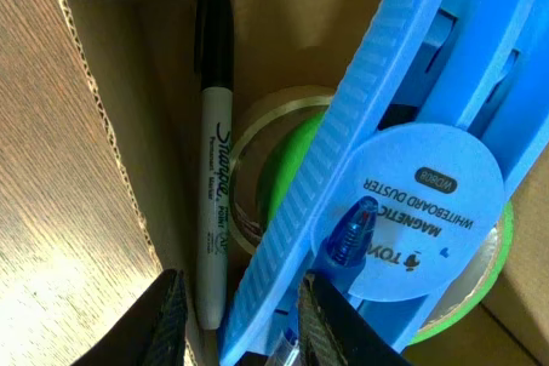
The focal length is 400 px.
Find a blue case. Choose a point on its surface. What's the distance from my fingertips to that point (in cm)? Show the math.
Where the fingertips would meet: pixel (244, 288), depth ≈ 9.5 cm
Blue case: pixel (482, 40), depth ≈ 9.3 cm
Ahead = object depth − fingertip depth = 9.3 − 9.5 = -0.2 cm
Right of the fingertips ≈ 5.7 cm
Down from the fingertips ≈ -5.9 cm
Distance = √(ahead² + right² + down²) = √((-0.2)² + 5.7² + (-5.9)²) = 8.2 cm
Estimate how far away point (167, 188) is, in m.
0.14
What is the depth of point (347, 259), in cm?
9.9
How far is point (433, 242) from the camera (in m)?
0.10
